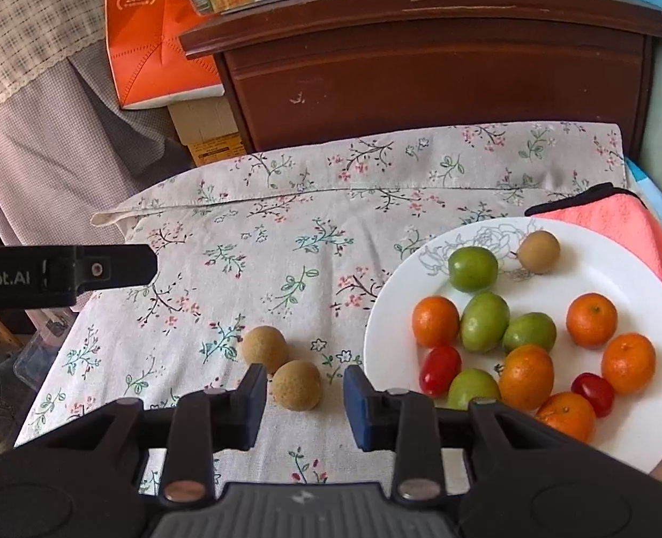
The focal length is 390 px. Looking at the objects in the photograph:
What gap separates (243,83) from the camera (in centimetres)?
35.7

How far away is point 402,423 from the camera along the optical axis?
82 millimetres

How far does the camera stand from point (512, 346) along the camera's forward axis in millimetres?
190

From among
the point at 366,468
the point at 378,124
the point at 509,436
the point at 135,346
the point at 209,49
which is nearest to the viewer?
the point at 509,436

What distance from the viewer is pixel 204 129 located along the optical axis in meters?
0.525

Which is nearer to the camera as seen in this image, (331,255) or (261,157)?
(331,255)

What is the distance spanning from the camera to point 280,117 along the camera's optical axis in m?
0.380

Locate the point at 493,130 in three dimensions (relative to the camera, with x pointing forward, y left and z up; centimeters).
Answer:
(33.2, -15.1, 12.8)

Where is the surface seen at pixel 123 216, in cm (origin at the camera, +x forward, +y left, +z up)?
(40.9, 23.5, 6.1)

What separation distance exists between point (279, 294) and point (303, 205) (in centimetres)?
11.3

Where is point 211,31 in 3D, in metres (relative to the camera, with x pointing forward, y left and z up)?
(0.305, 0.104, 0.218)

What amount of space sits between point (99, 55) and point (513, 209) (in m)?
0.546

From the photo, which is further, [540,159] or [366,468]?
[540,159]

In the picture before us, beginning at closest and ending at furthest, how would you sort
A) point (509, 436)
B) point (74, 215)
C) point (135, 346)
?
point (509, 436) → point (135, 346) → point (74, 215)

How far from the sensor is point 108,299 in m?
0.317

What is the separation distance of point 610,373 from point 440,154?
0.244 m

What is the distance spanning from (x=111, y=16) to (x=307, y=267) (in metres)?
0.447

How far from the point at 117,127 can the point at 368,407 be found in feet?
1.799

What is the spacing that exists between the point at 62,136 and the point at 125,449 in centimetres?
55.0

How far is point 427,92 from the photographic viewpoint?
34.1cm

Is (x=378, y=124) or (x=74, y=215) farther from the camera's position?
(x=74, y=215)

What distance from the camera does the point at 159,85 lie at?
438 millimetres

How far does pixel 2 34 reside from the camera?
31.5cm
